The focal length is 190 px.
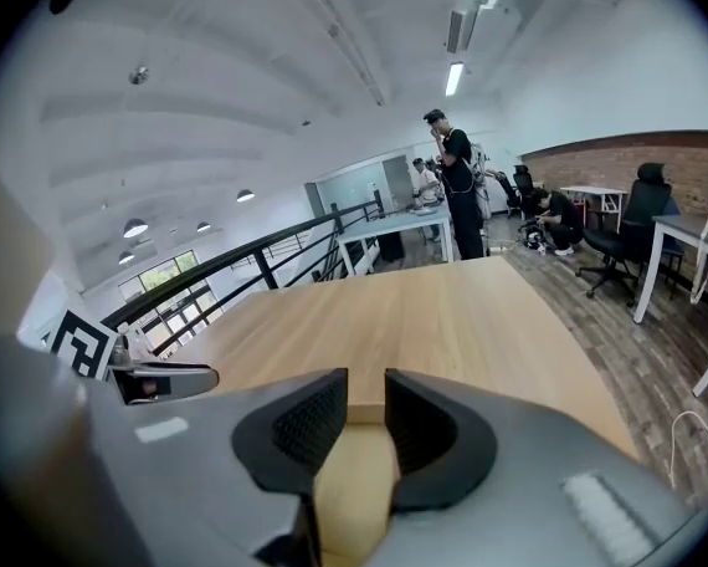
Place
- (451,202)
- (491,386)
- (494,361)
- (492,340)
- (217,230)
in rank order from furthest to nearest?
(217,230)
(451,202)
(492,340)
(494,361)
(491,386)

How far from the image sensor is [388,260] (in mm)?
3009

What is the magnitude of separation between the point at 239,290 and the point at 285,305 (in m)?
0.556

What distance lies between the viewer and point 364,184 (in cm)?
567.2

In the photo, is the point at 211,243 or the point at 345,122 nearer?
the point at 345,122

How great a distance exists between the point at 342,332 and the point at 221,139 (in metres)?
5.168

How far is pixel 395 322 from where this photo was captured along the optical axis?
408mm

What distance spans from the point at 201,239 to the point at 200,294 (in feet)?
7.608

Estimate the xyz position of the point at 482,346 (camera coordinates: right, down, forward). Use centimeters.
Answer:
(21.7, 10.9, 26.9)

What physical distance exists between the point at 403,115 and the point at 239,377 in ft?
17.799

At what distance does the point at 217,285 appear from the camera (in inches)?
265.91

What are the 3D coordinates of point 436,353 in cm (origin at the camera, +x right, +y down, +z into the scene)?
(14.1, 12.2, 29.4)

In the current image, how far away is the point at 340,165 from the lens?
4598 millimetres

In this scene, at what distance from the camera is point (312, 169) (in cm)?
481.5

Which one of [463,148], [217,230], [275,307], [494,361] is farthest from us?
[217,230]

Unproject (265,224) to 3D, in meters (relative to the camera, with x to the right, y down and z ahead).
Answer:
(-3.142, -2.054, 6.111)

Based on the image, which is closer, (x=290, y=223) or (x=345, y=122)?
(x=345, y=122)

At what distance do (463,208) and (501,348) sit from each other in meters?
1.802

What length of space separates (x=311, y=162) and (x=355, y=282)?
5.425m

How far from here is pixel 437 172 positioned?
5.298ft

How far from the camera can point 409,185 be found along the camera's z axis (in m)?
5.451

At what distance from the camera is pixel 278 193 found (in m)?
5.404

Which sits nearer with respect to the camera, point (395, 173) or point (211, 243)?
point (395, 173)
